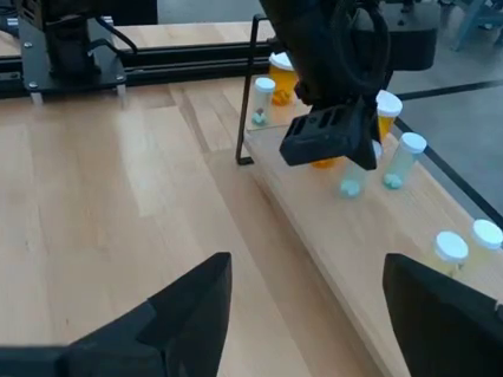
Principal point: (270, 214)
Please determine the vector pointing from the gripper's fingertips to the bottle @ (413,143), with components in centimeters along the camera axes (x right, y down, z forward). (13.7, -8.3, 28.4)
